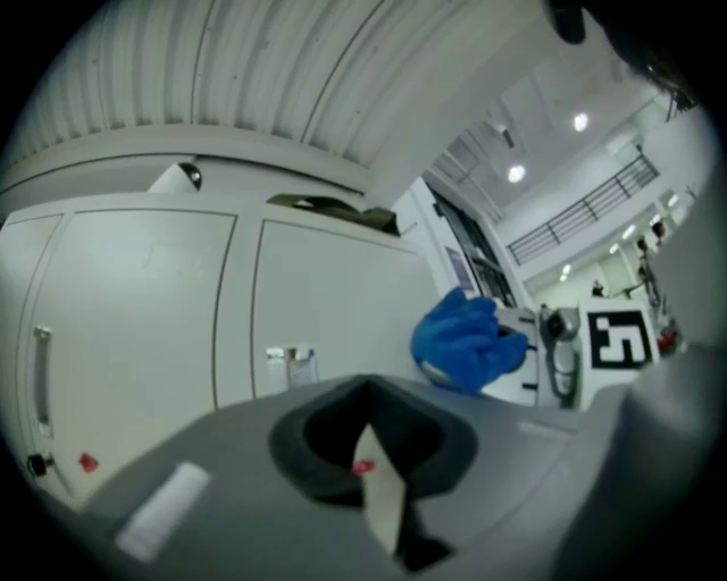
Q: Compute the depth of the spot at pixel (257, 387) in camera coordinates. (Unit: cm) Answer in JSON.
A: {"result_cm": 11.6}
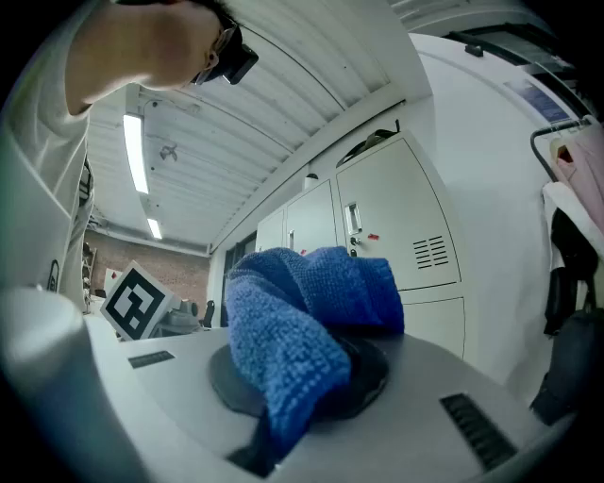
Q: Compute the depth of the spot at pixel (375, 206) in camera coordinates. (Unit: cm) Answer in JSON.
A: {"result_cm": 36.6}
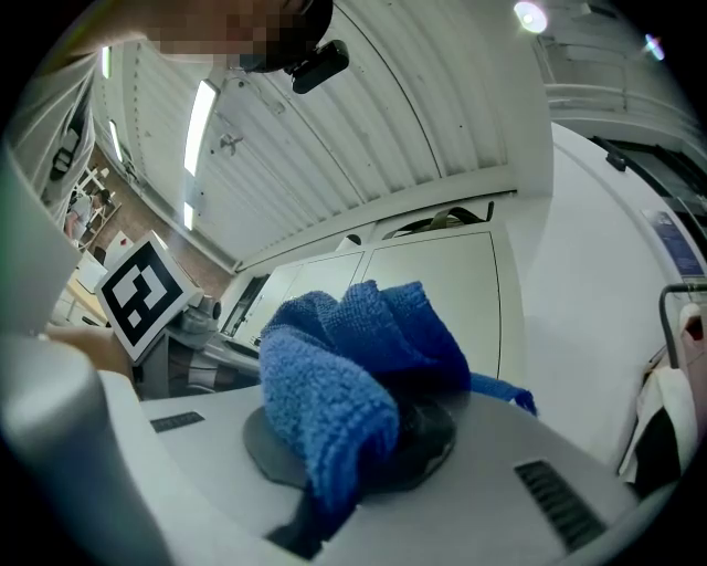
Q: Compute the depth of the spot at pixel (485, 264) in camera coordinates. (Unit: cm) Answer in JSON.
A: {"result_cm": 22.5}
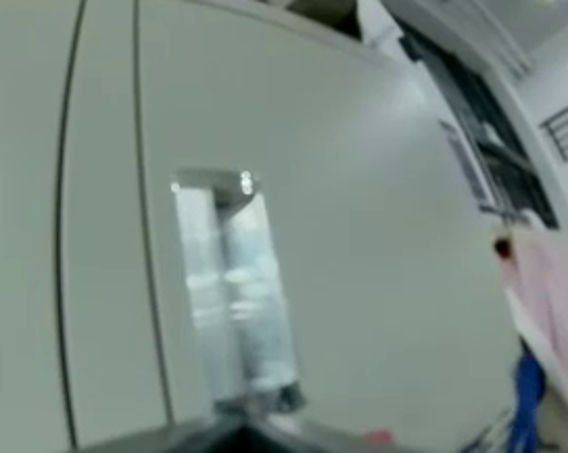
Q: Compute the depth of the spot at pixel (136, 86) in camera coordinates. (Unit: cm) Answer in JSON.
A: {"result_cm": 13.8}
